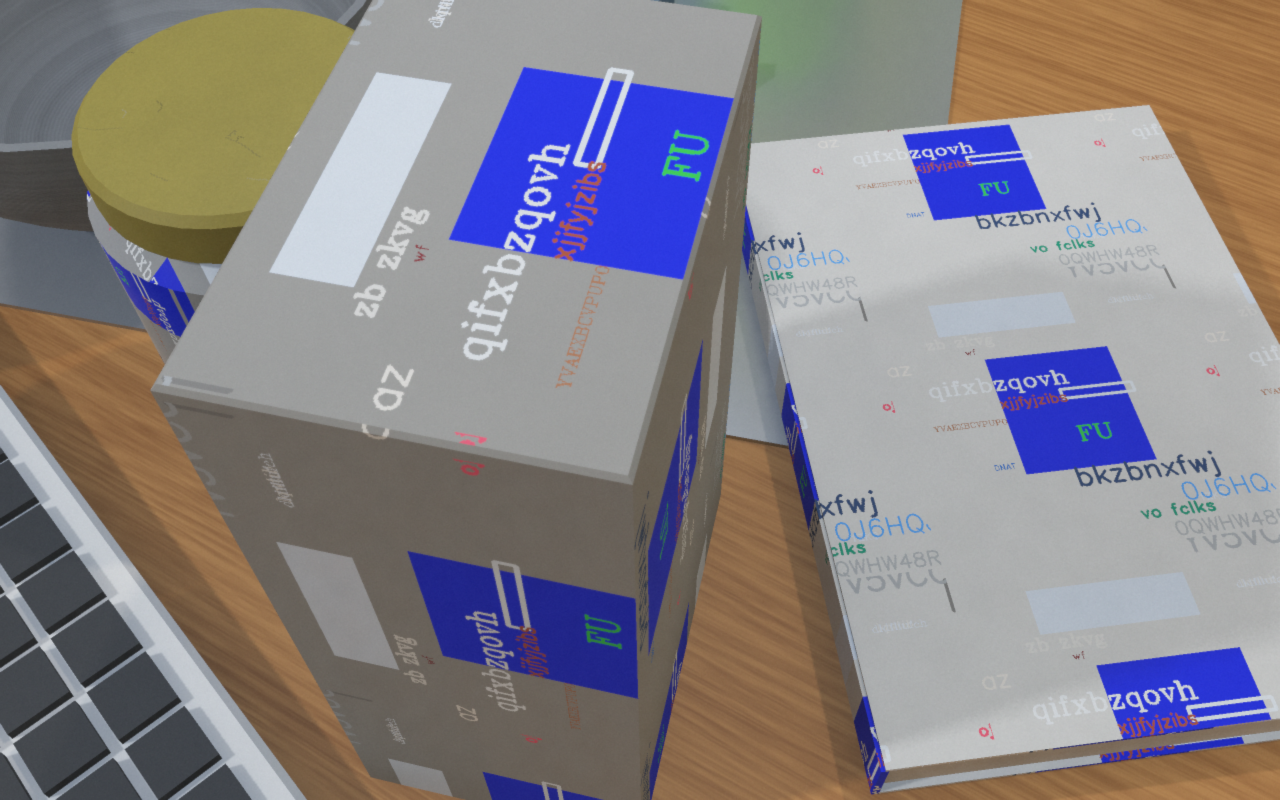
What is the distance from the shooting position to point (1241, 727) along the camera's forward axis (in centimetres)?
30.1

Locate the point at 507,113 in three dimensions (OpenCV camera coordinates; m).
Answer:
(-0.022, -0.047, 0.202)

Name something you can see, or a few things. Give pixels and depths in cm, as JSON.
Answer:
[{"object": "box", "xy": [488, 382], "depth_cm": 17.0}]

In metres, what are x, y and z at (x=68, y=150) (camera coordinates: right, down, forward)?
(-0.151, -0.066, 0.325)

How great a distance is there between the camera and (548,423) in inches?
6.54

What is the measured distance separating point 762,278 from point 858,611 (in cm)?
11.2

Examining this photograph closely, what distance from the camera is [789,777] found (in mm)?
304

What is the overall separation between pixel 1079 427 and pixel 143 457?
267 millimetres

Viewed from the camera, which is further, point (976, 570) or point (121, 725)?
point (976, 570)

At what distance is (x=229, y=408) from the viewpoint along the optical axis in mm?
170

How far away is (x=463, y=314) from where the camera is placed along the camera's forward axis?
0.582ft

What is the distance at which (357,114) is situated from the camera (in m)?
0.202

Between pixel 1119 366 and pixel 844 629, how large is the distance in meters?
0.117

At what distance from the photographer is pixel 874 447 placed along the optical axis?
0.337 meters

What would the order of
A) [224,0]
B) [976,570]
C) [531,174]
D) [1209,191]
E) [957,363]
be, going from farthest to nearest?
[224,0] → [1209,191] → [957,363] → [976,570] → [531,174]

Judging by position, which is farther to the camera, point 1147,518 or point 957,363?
point 957,363

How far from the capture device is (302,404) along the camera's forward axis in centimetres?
16.8

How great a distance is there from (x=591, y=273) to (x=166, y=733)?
0.596 feet
